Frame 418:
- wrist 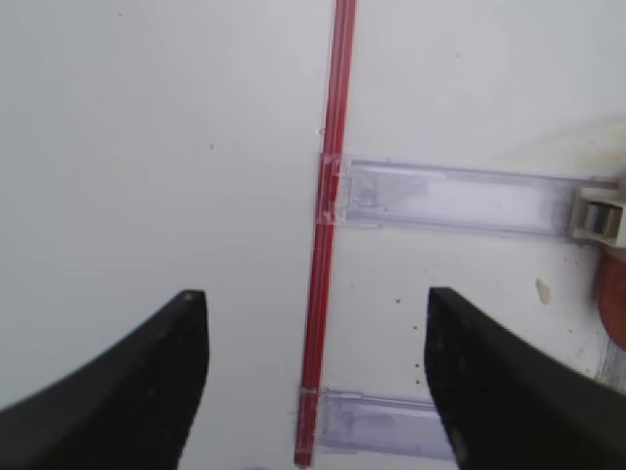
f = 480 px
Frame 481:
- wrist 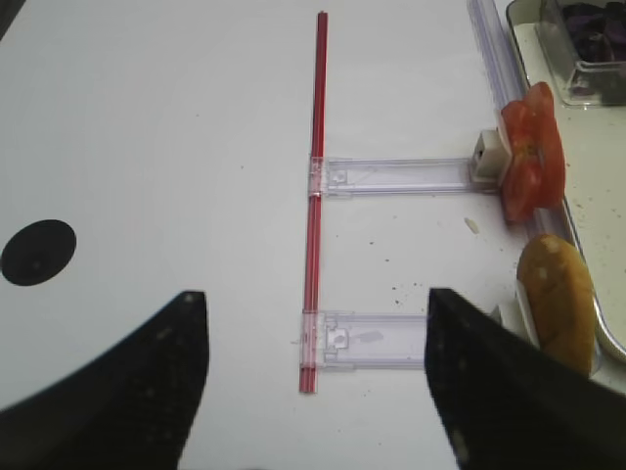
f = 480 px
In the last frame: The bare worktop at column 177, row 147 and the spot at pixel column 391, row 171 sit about 195 mm from each other.
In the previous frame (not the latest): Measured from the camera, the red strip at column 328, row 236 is 266 mm away.
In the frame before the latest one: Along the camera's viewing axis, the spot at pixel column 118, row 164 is 267 mm out.
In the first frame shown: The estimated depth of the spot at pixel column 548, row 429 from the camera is 62 mm.
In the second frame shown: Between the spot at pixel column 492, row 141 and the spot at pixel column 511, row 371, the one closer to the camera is the spot at pixel column 511, row 371.
